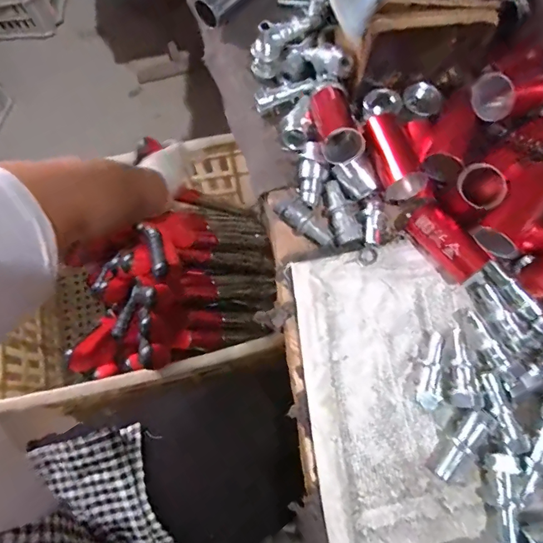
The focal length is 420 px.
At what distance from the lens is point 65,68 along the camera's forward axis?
1298 mm

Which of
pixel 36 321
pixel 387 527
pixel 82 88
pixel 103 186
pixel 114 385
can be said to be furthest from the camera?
pixel 82 88

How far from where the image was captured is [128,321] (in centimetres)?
66.0

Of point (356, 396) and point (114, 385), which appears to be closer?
point (356, 396)

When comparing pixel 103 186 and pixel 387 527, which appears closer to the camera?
pixel 387 527

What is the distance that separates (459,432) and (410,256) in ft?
0.42

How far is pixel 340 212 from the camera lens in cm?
32.0

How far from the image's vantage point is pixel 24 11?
1.14 meters

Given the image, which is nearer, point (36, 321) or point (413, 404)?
point (413, 404)

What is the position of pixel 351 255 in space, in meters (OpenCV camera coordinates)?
(0.062, -0.012, 0.322)

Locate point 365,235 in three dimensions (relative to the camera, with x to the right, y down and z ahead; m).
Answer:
(0.072, -0.027, 0.318)

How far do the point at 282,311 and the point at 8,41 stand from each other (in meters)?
1.34

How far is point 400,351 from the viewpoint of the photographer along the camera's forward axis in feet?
0.99

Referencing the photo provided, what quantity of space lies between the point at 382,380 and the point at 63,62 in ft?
4.65

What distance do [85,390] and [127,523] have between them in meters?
0.24

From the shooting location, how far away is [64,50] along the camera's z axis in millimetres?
1260

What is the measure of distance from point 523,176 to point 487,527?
0.23 metres

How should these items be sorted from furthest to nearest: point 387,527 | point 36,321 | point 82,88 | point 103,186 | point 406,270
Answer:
point 82,88 → point 36,321 → point 103,186 → point 406,270 → point 387,527

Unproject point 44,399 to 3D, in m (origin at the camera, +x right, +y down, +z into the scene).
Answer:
(-0.313, 0.177, 0.577)

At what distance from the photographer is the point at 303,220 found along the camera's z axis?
31.6 centimetres

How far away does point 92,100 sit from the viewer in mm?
1393

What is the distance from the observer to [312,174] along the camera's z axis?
32.8cm

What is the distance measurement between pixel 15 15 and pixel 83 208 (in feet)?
3.76
